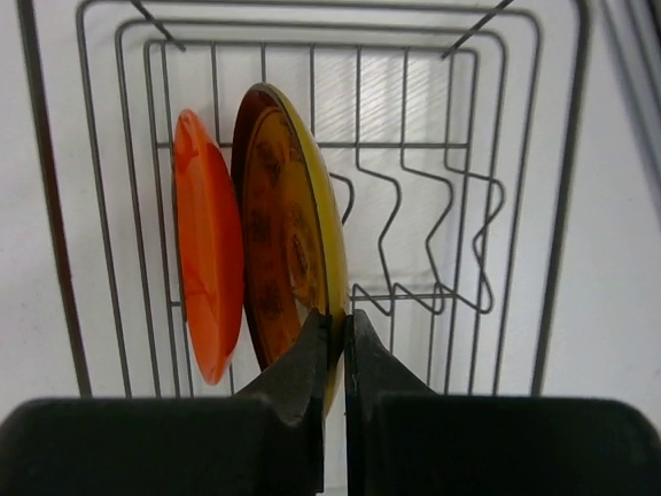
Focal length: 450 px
The rack near 518,199 closer than 16 cm to the lens?
A: Yes B: No
B
Estimate the real-world distance between the rack near 518,199 and the surface at 318,37.
A: 12.6 cm B: 18.0 cm
B
Can you measure the surface at 92,384 to the surface at 513,86?
A: 76.5 cm B: 154.7 cm C: 18.7 cm D: 37.9 cm
D
Work out whether the surface at 92,384 or the surface at 157,86 is the more distant one.
A: the surface at 157,86 B: the surface at 92,384
B
Kindly provide the distance between the surface at 427,179 and the surface at 157,86.
A: 13.3 cm B: 19.2 cm
B
how far is the surface at 301,67 from the surface at 340,124 in real life
A: 4.4 cm B: 1.5 cm C: 2.6 cm D: 7.7 cm
A
